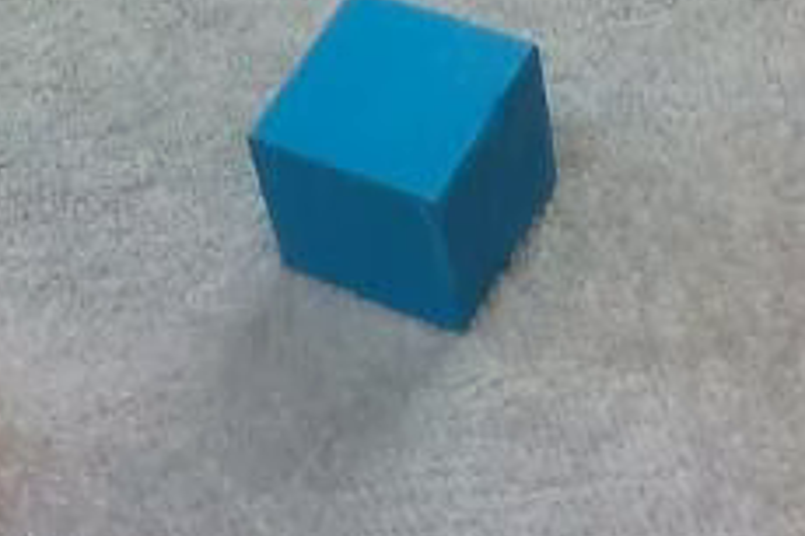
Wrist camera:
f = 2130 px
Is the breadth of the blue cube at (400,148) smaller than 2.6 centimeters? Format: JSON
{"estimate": false}

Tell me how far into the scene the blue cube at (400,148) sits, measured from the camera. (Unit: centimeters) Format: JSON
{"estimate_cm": 37.2}

